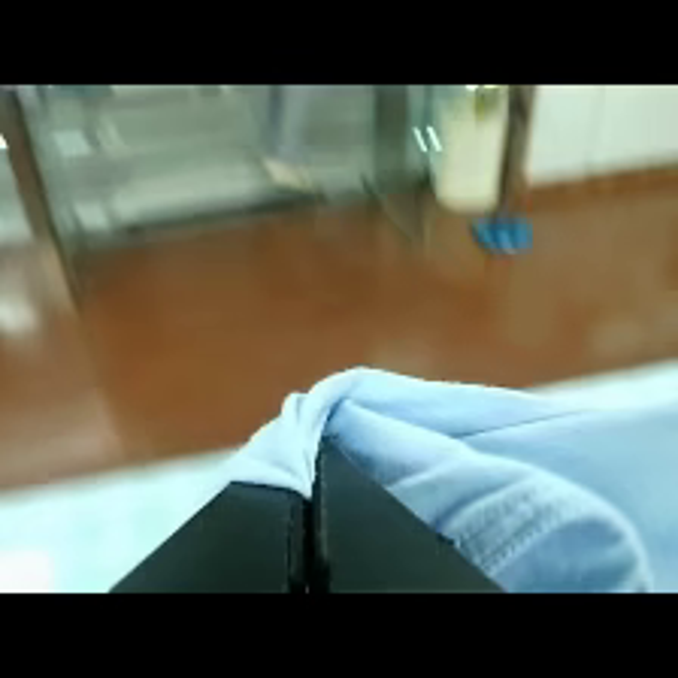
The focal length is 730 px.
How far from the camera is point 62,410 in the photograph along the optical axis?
3.290 feet

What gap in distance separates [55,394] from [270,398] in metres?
0.306

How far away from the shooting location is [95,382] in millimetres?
1045

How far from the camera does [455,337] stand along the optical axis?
1100 millimetres

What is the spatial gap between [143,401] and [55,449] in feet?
0.435

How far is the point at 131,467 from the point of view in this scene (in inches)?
36.06

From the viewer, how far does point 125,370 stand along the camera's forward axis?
1.065m

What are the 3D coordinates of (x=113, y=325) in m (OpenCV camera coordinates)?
(-0.321, -0.040, 1.153)

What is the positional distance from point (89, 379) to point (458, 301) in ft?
1.917

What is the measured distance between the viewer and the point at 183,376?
3.439 feet

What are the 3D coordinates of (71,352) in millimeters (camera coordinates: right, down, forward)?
(-371, 3, 1103)

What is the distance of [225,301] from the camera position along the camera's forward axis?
119.6 centimetres

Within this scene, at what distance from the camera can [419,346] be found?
1.085m

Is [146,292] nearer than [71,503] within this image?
No

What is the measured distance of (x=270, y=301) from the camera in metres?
1.191

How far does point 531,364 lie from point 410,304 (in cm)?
22.0

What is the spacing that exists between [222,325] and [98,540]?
41.7 cm

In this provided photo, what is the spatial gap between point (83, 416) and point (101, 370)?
97 millimetres

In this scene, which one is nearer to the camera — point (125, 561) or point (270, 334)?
point (125, 561)

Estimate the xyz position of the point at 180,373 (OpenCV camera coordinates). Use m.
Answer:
(-0.197, 0.034, 1.053)
